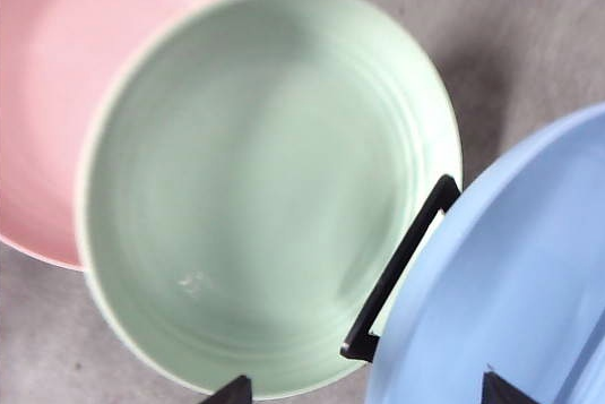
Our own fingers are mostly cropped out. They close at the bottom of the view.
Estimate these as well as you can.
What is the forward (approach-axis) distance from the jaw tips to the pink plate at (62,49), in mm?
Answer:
about 212 millimeters
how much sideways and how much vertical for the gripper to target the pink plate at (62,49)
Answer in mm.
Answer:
172 millimeters to the left, 83 millimeters up
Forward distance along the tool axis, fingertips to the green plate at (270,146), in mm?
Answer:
about 155 millimeters
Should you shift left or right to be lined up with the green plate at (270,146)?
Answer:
left
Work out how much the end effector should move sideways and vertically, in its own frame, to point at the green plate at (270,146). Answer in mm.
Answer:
47 millimeters to the left, 37 millimeters up
